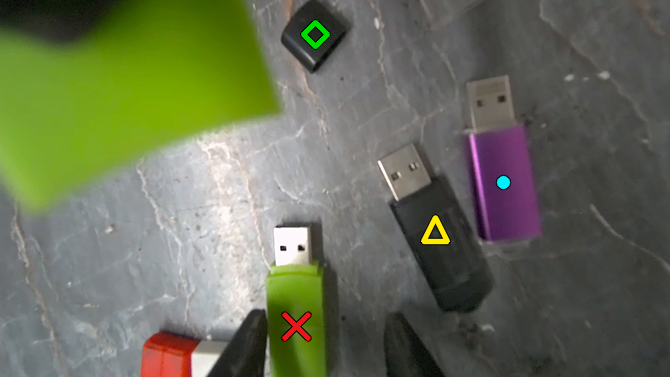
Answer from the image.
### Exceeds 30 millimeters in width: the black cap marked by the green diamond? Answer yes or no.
No.

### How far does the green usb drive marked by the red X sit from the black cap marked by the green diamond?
Approx. 85 millimeters.

